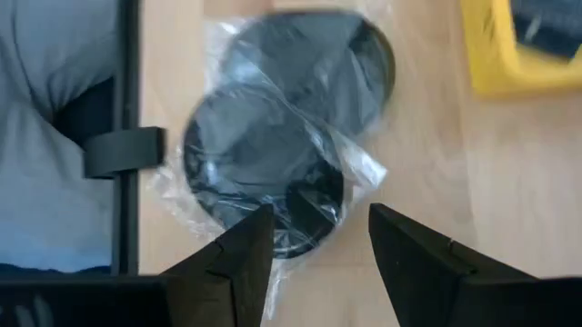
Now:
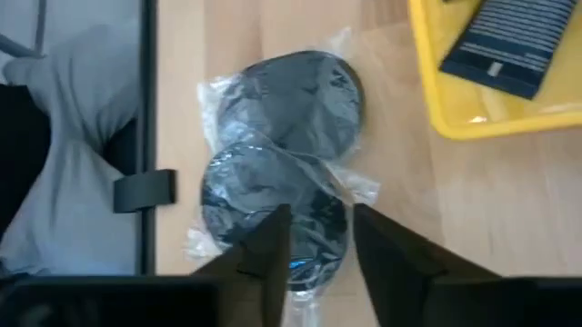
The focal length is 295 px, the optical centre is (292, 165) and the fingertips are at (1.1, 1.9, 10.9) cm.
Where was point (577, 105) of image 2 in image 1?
out of view
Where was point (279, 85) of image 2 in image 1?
[298, 39]
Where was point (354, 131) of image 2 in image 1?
[377, 107]
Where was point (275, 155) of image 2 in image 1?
[281, 109]
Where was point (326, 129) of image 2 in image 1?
[347, 102]
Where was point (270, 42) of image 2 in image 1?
out of view
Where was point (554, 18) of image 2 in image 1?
out of view
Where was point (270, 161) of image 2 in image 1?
[274, 114]
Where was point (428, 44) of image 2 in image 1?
out of view
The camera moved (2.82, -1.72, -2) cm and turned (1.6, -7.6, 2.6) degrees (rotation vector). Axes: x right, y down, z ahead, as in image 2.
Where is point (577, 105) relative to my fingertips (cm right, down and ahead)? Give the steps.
Same point in image 1: out of view, so can't triangulate
Depth ≈ 12.9 cm
Right of the camera ≈ 12.7 cm
Down from the camera ≈ -2.6 cm
From the fingertips = (right, down, depth) - fingertips = (12.7, -2.6, 12.9) - (1.1, 1.9, 10.9) = (11.6, -4.5, 2.0) cm
Between the fingers? no
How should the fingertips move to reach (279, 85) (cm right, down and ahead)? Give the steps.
Same point in image 1: (298, 39)
Lens distortion: small
With the camera's turn undone = (298, 39) rotated by (-1.6, 7.6, -2.6) degrees = (332, 46)
Disparity in x = 332 - 279 = 53 px
Pixels from centre = 332 - 292 = 40 px
Depth = (focal length * move right - pixels from centre * move ahead) / disparity = (295 * 2.82 - 40 * (-2)) / 53 = (831.9 - (-80)) / 53 = 911.9 / 53 = 17.2 cm
Right of the camera = (x - centre x) * depth / focal length = (279 - 292) * 17.2 / 295 = -0.8 cm
Down from the camera = (y - centre y) * depth / focal length = (85 - 165) * 17.2 / 295 = -4.7 cm
From the fingertips = (right, down, depth) - fingertips = (-0.8, -4.7, 17.2) - (1.1, 1.9, 10.9) = (-1.9, -6.6, 6.3) cm
Between the fingers? no
